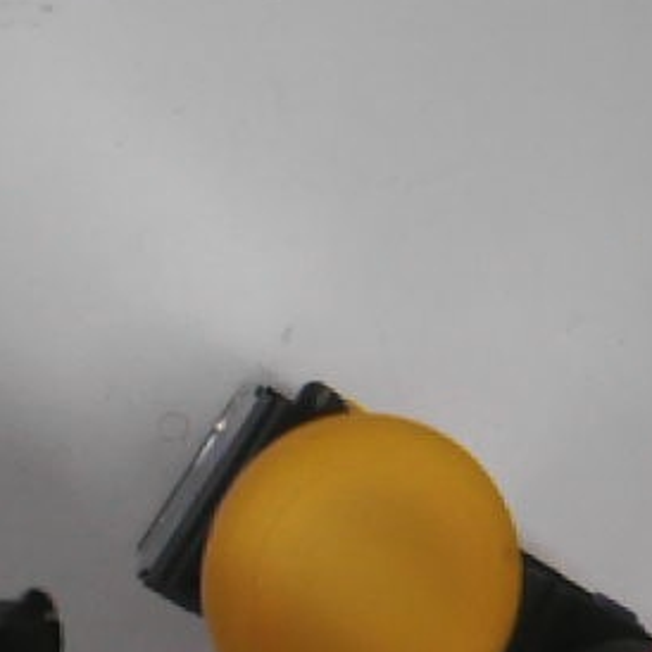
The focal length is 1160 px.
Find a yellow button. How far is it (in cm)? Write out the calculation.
Pixel: (362, 567)
Opposite edges: (208, 541), (515, 618)
Apparent span = sqrt((515 - 208)^2 + (618 - 541)^2) = 317 px
Physical span ≈ 3.8 cm
Distance = focal length * physical span / apparent span = 1160 * 3.8 / 317 = 13.9 cm
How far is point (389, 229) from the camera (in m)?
0.215
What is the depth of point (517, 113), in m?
0.222
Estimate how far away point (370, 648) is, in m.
0.135
